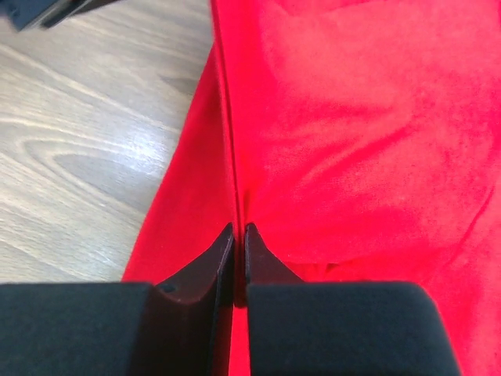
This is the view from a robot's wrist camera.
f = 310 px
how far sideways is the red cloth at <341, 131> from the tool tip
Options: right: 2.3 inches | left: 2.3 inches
right: 2.3 inches
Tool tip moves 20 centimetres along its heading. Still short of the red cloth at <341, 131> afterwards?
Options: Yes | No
No
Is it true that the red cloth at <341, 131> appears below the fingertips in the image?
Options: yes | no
no
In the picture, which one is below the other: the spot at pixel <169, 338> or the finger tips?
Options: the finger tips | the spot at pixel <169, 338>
the spot at pixel <169, 338>
